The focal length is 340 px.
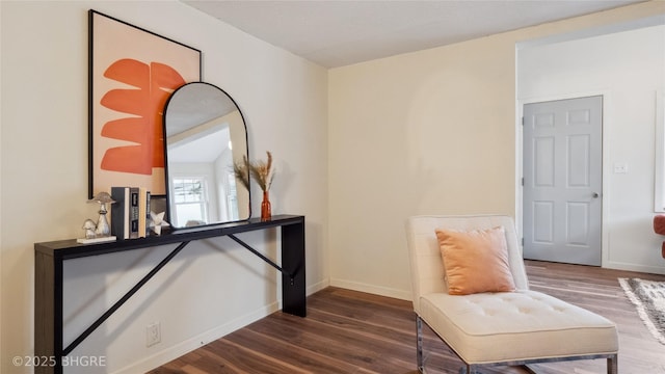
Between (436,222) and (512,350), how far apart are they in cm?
82

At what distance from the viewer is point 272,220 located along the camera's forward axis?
8.00 ft

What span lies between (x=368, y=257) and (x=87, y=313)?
2.27 meters

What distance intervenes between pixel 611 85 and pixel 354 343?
411 centimetres

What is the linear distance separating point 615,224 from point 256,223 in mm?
4124

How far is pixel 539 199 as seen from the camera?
4.42 m

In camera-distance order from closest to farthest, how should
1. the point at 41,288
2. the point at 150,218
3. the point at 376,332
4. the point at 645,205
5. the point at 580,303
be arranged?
the point at 41,288 < the point at 150,218 < the point at 376,332 < the point at 580,303 < the point at 645,205

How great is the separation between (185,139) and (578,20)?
2829 mm

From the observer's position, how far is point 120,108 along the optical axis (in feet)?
5.99

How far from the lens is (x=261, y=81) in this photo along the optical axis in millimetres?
2746

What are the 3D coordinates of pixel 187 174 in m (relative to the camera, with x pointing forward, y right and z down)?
(2.13, -0.90, -0.08)

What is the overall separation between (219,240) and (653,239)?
451cm

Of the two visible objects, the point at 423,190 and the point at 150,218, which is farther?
the point at 423,190

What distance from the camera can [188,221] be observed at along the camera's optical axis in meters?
2.11

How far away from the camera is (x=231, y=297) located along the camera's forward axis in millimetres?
2475

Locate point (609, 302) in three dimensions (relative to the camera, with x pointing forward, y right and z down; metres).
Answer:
(2.91, 2.34, 0.98)

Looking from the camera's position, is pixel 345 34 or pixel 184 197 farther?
pixel 345 34

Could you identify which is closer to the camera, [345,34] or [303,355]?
[303,355]

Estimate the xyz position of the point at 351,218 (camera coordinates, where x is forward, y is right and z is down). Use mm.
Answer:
(3438, 192, 317)

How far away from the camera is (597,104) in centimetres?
401

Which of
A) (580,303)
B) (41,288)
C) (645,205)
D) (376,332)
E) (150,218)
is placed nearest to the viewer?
(41,288)

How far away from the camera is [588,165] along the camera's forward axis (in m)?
4.10

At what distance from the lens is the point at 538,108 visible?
14.4 ft
